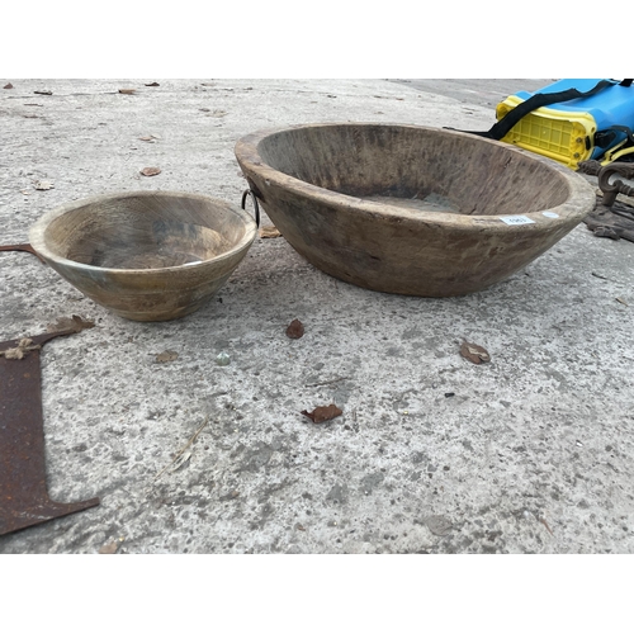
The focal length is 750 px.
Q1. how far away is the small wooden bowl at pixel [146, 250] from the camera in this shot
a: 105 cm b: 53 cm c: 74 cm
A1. a: 105 cm

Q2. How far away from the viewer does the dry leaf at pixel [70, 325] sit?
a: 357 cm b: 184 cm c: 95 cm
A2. c: 95 cm

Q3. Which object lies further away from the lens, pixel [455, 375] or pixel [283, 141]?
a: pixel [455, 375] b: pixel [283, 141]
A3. b: pixel [283, 141]

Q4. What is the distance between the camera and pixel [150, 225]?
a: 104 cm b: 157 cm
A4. a: 104 cm

